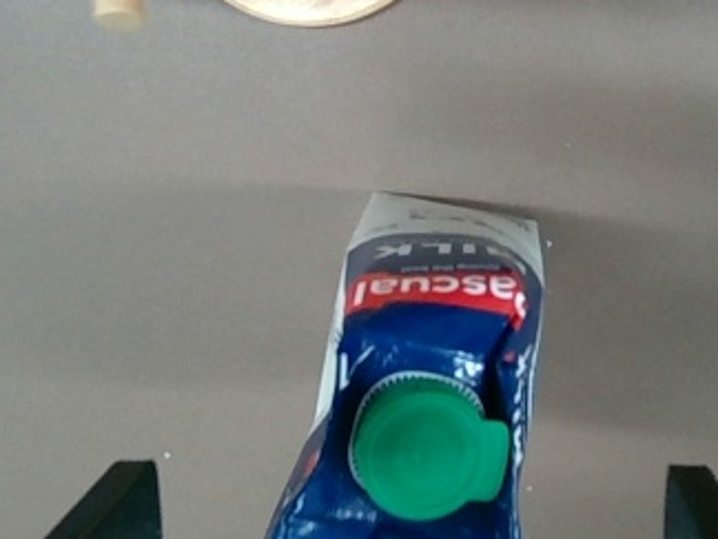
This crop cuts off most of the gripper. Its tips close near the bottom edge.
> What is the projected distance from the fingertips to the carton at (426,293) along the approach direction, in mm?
roughly 55 mm
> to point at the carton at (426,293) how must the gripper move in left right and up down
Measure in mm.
0 mm right; 32 mm up
